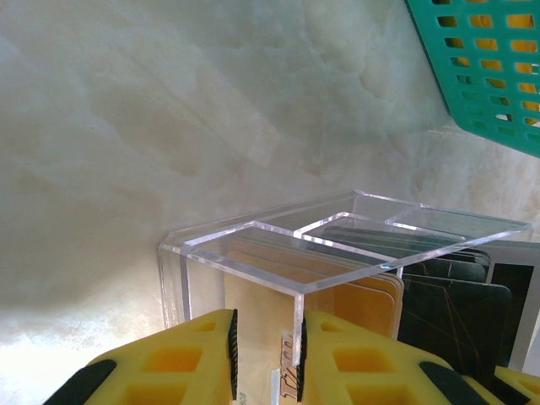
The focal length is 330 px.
<question>Between the point at (34, 369) and the point at (205, 271), what's the distance (cm)? Tell me briefly.</question>
<answer>Roughly 5.4 cm.</answer>
<question>Quick one: depth of the point at (205, 271) (cm)? Tell me briefly.</question>
<answer>Roughly 11.4 cm from the viewpoint.</answer>
<question>What's the depth of the point at (34, 369) in this frame (cm)? Tell me briefly.</question>
<answer>9.1 cm, roughly.</answer>
<question>Between the point at (469, 130) and the point at (393, 342), which is nearer the lens? Tell me briefly.</question>
<answer>the point at (393, 342)</answer>
<question>How far into the scene is the point at (44, 319), counting from the camera (cm)? Tell me briefly.</question>
<answer>That's 9.0 cm.</answer>
<question>From the camera's point of view, is the point at (157, 215) or the point at (316, 348) farther away? Tell me briefly.</question>
<answer>The point at (157, 215) is further.</answer>
<question>Tell me how far it is between the point at (316, 348) and the point at (157, 215). Answer in cm. Tell me briefly.</question>
<answer>Around 6.1 cm.</answer>
